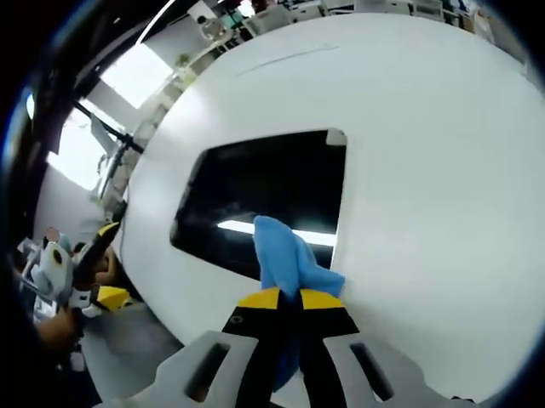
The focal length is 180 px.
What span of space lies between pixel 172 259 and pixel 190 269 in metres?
0.049

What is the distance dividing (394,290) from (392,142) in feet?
0.437

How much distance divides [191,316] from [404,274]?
227 millimetres

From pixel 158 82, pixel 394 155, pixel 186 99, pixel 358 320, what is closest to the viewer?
pixel 358 320

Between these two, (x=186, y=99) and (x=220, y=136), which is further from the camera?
(x=186, y=99)

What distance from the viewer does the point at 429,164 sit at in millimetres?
119

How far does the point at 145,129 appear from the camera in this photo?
322.5cm

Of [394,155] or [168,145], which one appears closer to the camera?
[394,155]

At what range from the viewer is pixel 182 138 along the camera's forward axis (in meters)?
0.358

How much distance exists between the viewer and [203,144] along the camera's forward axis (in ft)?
0.956

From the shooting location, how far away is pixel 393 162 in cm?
13.6

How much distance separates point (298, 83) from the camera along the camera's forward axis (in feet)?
0.797

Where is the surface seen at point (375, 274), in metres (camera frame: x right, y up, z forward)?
(0.069, -0.049, 0.114)

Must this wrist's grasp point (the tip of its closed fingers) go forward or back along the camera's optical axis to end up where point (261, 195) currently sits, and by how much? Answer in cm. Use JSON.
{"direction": "forward", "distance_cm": 5.0}

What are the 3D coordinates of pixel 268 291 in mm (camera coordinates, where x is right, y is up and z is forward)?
(-8, -51, 101)

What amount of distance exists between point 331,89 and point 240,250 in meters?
0.237

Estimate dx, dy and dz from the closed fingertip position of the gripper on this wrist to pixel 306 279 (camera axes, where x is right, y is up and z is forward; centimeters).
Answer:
(0.5, 0.9, -1.7)

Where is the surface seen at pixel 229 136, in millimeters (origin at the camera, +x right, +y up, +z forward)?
(-83, 114, 259)

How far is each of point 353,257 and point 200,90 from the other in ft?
2.288

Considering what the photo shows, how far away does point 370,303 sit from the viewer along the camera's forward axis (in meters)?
0.107

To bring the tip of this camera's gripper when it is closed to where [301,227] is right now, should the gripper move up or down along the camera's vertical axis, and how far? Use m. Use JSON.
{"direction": "up", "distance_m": 0.040}

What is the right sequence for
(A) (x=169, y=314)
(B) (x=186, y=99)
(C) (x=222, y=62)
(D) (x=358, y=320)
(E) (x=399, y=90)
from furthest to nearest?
(C) (x=222, y=62) → (B) (x=186, y=99) → (A) (x=169, y=314) → (E) (x=399, y=90) → (D) (x=358, y=320)

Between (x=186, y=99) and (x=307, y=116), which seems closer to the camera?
(x=307, y=116)

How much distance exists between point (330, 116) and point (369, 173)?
0.090 meters

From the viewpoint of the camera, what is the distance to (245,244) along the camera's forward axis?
0.542 feet

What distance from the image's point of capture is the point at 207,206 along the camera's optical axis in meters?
0.210

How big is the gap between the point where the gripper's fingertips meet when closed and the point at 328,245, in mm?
36
